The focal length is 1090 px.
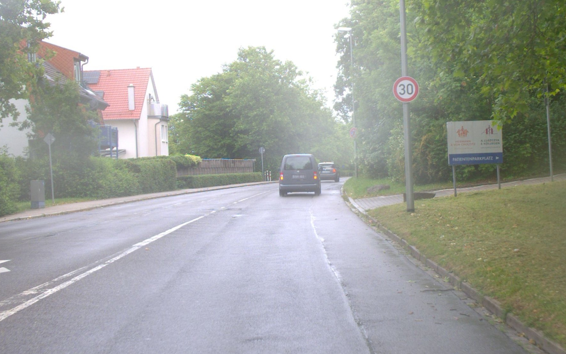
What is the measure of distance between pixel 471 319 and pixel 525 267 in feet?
7.60

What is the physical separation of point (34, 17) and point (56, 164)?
79.6ft

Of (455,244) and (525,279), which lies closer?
(525,279)

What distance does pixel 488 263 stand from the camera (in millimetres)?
13625

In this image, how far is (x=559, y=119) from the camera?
3860 centimetres

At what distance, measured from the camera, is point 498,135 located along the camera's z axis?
1193 inches

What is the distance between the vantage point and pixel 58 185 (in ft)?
173

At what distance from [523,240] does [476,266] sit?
2584 millimetres

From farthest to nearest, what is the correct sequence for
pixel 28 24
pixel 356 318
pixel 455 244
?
pixel 28 24 > pixel 455 244 > pixel 356 318

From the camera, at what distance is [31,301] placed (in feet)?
39.6

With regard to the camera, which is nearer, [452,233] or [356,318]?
[356,318]

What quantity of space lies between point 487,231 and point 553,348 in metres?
10.1

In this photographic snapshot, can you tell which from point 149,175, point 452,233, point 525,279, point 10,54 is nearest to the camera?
point 525,279

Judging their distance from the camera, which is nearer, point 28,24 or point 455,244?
point 455,244

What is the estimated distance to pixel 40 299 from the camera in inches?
480

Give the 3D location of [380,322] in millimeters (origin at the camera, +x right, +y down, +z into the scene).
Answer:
(940, 1386, 10476)

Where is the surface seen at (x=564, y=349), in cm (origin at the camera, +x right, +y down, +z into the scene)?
(217, 132, 841)

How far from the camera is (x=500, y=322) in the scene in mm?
10482

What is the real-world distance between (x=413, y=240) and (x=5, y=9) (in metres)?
14.5

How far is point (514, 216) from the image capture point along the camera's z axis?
68.9 feet

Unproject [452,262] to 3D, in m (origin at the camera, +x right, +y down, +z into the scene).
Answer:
(2.27, 1.15, 14.70)

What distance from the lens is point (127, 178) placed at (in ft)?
184

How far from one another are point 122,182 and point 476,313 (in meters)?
45.1
